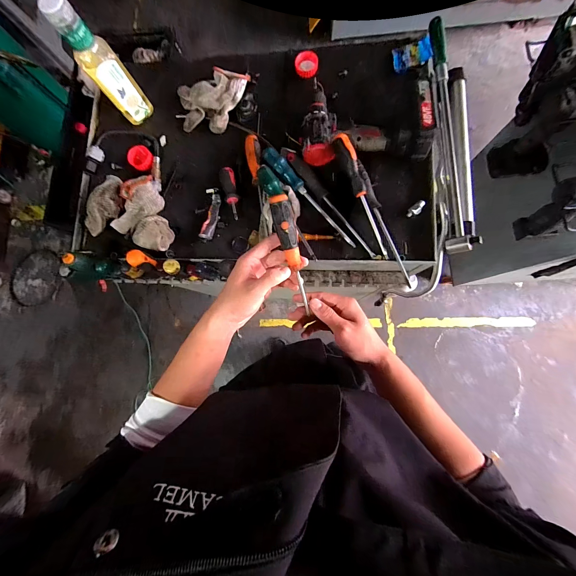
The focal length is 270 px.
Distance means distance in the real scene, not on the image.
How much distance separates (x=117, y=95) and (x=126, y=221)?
243 millimetres

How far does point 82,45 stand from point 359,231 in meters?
0.56

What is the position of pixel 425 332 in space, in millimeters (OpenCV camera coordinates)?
(717, 234, 1394)

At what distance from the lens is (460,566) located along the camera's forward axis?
5.76 inches

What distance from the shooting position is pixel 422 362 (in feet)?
4.61

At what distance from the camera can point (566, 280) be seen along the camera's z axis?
4.536ft

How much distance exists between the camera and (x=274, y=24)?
1844 millimetres

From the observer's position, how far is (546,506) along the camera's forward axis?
4.326ft

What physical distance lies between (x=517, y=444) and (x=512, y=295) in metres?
0.76

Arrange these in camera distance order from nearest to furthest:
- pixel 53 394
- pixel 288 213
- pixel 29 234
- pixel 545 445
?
pixel 288 213
pixel 545 445
pixel 53 394
pixel 29 234

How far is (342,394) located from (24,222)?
2.25m

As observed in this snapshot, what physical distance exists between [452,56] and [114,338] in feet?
8.80

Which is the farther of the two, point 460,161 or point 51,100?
point 51,100

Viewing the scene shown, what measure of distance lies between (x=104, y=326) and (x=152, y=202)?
4.640ft

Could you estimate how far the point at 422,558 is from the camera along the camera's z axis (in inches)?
5.84

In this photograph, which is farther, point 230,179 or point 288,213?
point 230,179

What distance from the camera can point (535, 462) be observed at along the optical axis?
132.9 cm

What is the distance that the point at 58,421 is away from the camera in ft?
5.00

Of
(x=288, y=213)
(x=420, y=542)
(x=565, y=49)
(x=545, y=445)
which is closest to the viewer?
(x=420, y=542)

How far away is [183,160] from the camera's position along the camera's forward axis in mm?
566

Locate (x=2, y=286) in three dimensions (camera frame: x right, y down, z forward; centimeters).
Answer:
(-176.0, -1.1, 164.3)

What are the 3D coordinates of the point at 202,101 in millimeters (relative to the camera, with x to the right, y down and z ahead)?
(-178, -387, 554)

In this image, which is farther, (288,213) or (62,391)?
(62,391)
